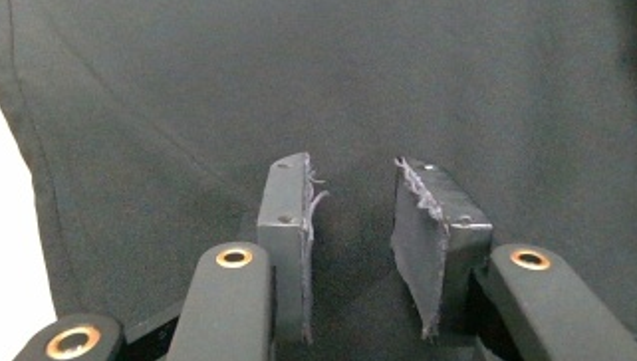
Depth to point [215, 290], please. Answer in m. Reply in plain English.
Relative to the camera, point [215, 290] sits at a depth of 0.066 meters.

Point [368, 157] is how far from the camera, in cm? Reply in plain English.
The estimated depth of point [368, 157] from the camera is 13.9 centimeters.

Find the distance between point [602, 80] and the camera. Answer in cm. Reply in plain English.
Seen from the camera, point [602, 80] lies at a depth of 14.7 centimeters.

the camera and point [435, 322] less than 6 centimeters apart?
no

